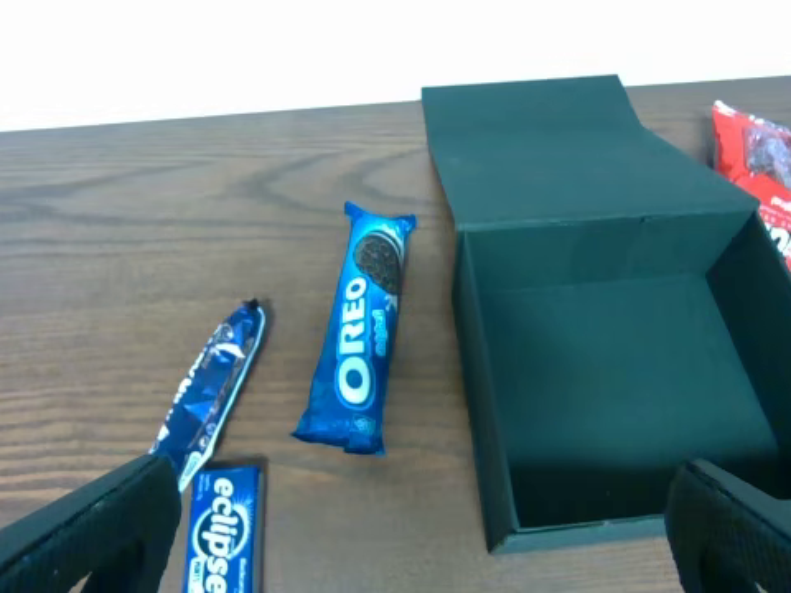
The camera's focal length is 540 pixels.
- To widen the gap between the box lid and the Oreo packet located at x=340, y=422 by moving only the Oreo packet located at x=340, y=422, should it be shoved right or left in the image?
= left
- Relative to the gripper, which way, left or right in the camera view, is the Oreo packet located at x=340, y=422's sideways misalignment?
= left
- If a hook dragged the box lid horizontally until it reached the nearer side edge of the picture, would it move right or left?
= right
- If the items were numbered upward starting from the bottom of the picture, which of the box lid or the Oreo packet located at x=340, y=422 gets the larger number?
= the box lid
